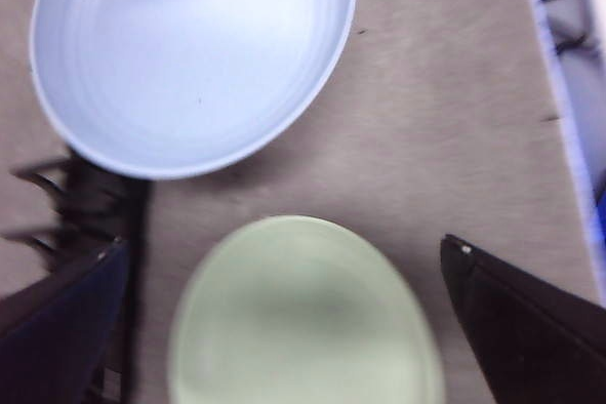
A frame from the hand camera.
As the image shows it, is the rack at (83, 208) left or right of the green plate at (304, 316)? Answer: left
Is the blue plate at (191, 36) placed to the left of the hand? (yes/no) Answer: yes
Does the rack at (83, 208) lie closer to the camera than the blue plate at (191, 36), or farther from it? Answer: farther
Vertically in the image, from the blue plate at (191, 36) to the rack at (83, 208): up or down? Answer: down
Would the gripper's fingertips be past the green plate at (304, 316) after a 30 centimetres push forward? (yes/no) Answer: yes
